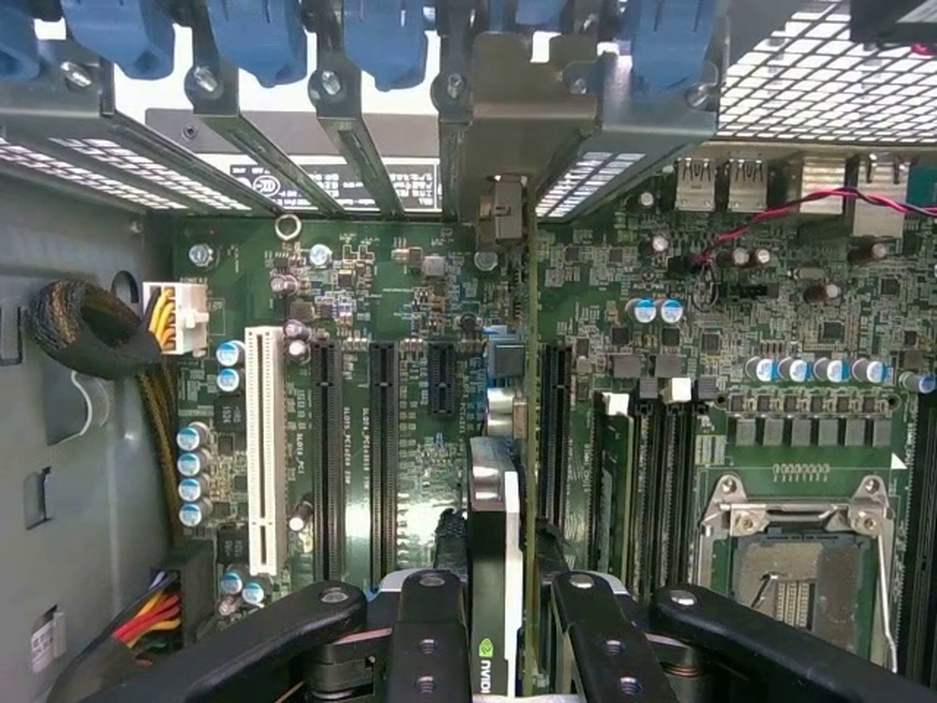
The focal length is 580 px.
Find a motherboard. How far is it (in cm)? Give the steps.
Position in the image: (723, 403)
Edge pixels: (180, 361), (915, 436)
Span in the image = √((915 − 180)² + (436 − 361)²) = 739 px
Physical span ≈ 27.5 cm
Distance from the camera = focal length × physical span ÷ span in the image = 580 × 27.5 ÷ 739 = 21.6 cm
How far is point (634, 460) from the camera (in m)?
0.211
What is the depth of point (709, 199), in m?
0.190
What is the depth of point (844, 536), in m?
0.218
